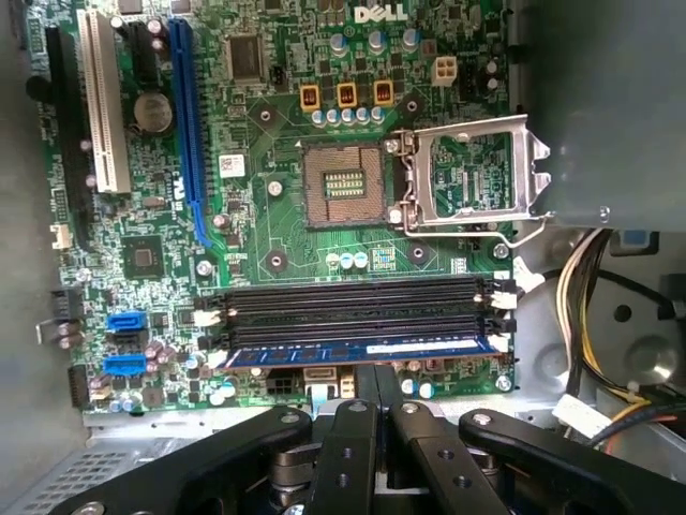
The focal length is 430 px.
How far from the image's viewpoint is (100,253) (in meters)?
0.23

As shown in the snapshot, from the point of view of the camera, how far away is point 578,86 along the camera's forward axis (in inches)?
6.53

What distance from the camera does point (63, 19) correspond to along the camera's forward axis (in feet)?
0.69

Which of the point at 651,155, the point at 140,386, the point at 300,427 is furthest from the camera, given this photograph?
the point at 140,386

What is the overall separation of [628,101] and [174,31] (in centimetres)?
19.7

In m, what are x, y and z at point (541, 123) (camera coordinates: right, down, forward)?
(0.094, -0.066, 0.200)

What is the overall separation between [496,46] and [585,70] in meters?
0.06

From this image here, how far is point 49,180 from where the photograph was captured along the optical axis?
8.78 inches

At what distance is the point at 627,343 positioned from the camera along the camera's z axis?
236 millimetres

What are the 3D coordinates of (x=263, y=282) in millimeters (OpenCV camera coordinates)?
(-43, 11, 226)

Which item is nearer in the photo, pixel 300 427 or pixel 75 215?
pixel 300 427

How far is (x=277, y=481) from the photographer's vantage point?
106 mm

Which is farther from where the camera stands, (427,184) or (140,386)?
(140,386)

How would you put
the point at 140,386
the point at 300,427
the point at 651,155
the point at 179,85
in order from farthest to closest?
the point at 140,386 > the point at 179,85 > the point at 651,155 > the point at 300,427

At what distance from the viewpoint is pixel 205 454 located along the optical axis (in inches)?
3.70

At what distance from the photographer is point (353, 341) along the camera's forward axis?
22.1 cm

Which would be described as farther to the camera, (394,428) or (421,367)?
(421,367)

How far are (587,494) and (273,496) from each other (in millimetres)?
72

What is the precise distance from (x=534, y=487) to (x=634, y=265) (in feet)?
0.60

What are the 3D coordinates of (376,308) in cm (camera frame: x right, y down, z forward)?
(1.7, 2.4, 22.1)

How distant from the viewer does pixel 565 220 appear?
18.2cm

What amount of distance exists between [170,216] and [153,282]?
0.04m

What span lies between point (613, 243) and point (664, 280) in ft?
0.12
